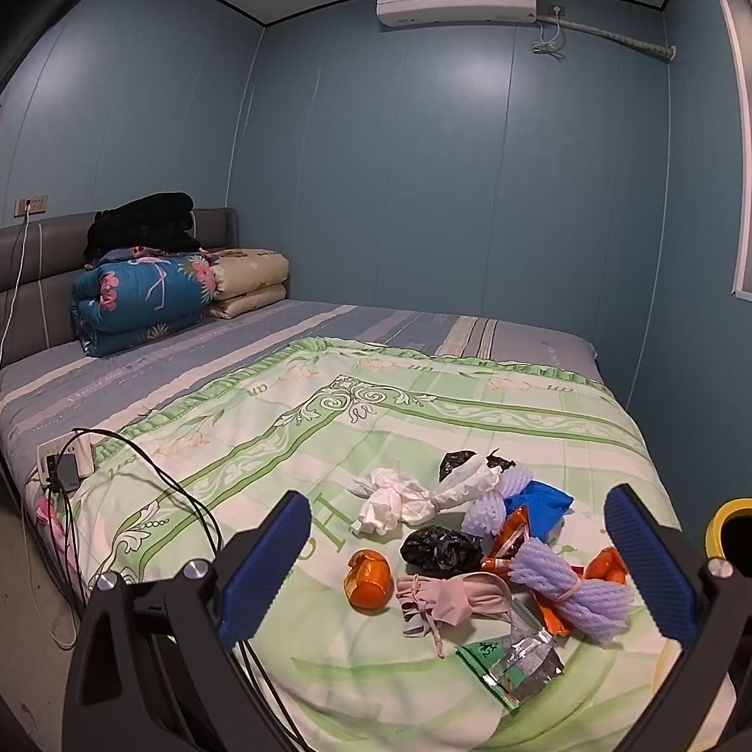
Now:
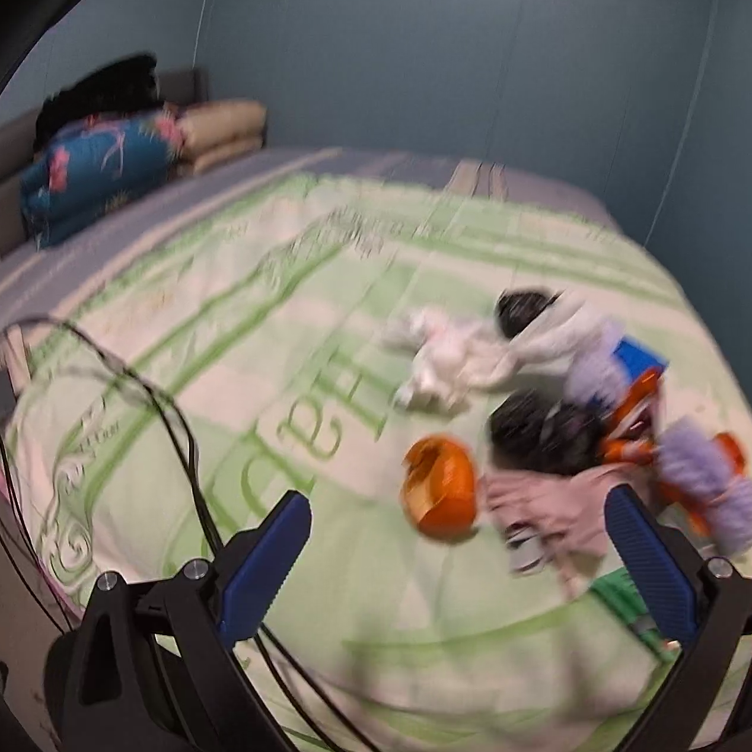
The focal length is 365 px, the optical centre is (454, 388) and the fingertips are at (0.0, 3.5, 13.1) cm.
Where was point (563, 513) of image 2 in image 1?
[433, 598]
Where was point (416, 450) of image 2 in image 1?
[354, 557]
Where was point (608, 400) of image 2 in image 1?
[487, 530]
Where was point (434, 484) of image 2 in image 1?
[360, 575]
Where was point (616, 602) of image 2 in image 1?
[471, 661]
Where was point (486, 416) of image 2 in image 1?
[404, 540]
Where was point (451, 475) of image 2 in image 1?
[370, 570]
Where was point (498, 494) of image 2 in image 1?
[403, 588]
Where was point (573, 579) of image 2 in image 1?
[441, 642]
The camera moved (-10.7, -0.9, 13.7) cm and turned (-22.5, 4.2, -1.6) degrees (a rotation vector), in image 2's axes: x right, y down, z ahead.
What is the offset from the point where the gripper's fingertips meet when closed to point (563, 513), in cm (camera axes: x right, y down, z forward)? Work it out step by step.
Same point in image 1: (433, 598)
Lens distortion: too large to triangulate
Estimated depth ≈ 19.4 cm
Right of the camera ≈ 6.2 cm
Down from the camera ≈ 7.2 cm
From the fingertips = (right, down, depth) - fingertips = (6.2, 7.2, 19.4) - (0.0, 3.5, 13.1) = (6.2, 3.7, 6.3) cm
Between the fingers? no
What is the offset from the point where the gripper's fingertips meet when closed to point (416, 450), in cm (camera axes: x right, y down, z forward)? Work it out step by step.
Same point in image 1: (354, 557)
Lens distortion: too large to triangulate
Estimated depth ≈ 23.0 cm
Right of the camera = (x - centre x) * depth / focal length = (416 - 454) * 23.0 / 365 = -2.4 cm
Down from the camera = (y - centre y) * depth / focal length = (450 - 388) * 23.0 / 365 = 3.9 cm
From the fingertips = (right, down, depth) - fingertips = (-2.4, 3.9, 23.0) - (0.0, 3.5, 13.1) = (-2.4, 0.4, 9.9) cm
Between the fingers? no
